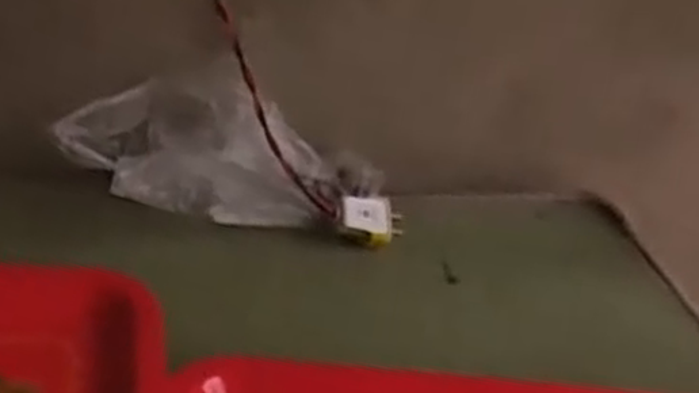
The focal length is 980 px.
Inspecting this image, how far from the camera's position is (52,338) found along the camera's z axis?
1.905ft

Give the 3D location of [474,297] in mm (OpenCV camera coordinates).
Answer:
(89, 74, 725)

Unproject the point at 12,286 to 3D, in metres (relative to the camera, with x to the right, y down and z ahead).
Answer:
(-0.213, 0.057, 0.602)

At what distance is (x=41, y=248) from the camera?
2.209ft

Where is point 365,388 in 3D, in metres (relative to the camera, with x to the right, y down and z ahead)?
(0.009, 0.115, 0.588)

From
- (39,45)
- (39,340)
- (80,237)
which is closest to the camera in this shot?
(39,340)

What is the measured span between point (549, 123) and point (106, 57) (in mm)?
364

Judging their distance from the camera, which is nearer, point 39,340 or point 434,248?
point 39,340

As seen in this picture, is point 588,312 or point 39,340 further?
point 588,312

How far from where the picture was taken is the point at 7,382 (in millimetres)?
549

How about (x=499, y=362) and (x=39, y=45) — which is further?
(x=39, y=45)

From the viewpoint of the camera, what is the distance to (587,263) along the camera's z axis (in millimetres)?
770

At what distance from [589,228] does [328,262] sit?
0.738 ft

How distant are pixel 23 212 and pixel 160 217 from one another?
0.097m

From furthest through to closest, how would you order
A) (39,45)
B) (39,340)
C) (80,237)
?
(39,45) → (80,237) → (39,340)

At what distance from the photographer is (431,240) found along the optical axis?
766mm

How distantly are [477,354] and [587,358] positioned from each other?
0.074 m

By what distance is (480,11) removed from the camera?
0.782 metres

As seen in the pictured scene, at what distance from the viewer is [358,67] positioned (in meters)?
0.780

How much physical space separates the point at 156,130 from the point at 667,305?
15.74 inches

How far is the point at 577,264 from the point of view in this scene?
0.769 m

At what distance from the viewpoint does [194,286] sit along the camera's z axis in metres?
0.670

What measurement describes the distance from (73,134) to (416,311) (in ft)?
0.906
